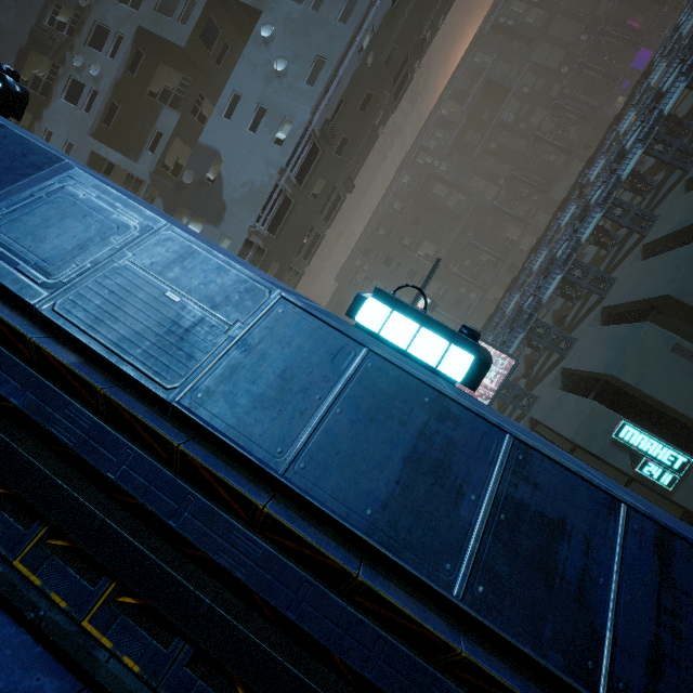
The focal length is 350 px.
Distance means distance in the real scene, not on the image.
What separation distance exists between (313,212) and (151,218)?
21.1 meters

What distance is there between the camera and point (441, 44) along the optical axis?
79.7 metres

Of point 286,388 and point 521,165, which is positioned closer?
point 286,388

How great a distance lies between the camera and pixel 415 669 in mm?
1511

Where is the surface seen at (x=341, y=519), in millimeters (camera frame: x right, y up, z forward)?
(-23, -799, 1603)

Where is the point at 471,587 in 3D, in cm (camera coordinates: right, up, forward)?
(56, -107, 154)

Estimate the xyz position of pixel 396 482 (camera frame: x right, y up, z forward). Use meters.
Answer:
(0.25, -0.68, 1.73)

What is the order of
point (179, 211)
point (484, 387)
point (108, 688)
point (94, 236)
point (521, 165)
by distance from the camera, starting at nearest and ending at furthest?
point (108, 688) < point (94, 236) < point (484, 387) < point (179, 211) < point (521, 165)

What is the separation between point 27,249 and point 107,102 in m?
22.7

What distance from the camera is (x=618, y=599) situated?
161 centimetres

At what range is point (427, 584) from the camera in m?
1.53

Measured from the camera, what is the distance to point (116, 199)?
7.90 feet

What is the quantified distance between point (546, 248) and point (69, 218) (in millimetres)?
23725

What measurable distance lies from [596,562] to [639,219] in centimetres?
2056

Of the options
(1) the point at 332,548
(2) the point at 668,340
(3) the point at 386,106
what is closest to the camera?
(1) the point at 332,548

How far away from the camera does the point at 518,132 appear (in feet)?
123

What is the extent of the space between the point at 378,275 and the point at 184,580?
131 feet

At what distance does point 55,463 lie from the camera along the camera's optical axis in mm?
1874

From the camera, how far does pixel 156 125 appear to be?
1895 cm

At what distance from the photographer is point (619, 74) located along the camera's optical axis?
34.4 m

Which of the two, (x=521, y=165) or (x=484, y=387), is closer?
(x=484, y=387)

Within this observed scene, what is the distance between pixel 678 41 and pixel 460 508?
102ft
